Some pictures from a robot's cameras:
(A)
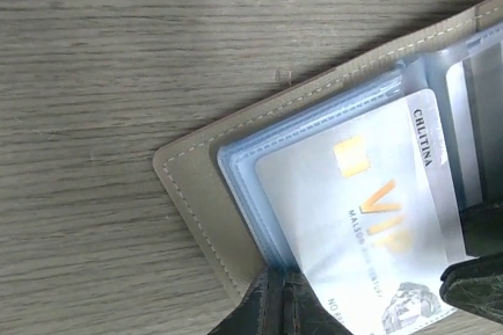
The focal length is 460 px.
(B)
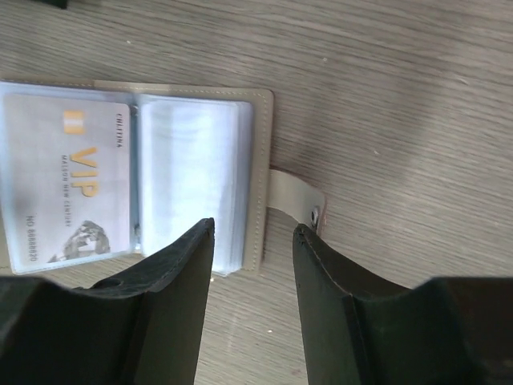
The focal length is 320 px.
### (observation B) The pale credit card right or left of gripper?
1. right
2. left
2.

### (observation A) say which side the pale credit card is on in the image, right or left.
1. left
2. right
2.

